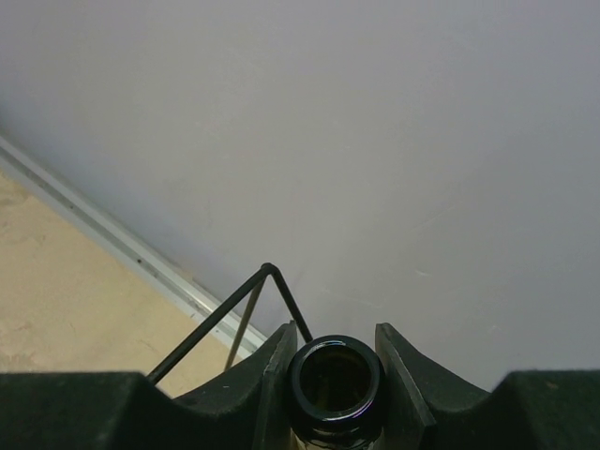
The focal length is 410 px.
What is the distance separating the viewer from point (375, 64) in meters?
0.23

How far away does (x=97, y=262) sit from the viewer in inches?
16.34

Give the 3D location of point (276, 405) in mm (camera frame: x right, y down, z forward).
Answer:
(-5, 36, 82)

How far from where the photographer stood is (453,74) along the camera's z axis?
0.21 metres

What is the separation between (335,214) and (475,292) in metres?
0.12

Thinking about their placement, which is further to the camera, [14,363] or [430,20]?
[14,363]

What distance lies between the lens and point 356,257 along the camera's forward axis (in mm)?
321

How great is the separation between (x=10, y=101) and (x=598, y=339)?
0.62 m

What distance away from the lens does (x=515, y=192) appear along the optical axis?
22.3 cm

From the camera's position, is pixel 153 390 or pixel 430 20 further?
pixel 430 20

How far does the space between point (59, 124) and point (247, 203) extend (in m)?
0.25

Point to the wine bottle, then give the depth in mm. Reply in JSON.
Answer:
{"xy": [336, 378], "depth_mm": 115}

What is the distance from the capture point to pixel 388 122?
0.25 meters

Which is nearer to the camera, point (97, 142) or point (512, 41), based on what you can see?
point (512, 41)

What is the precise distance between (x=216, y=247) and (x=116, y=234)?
0.12 m

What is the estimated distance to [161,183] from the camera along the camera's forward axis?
416 millimetres

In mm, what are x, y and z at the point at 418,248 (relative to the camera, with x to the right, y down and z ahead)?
(85, 17, 283)

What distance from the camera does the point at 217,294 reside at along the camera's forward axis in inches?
18.47
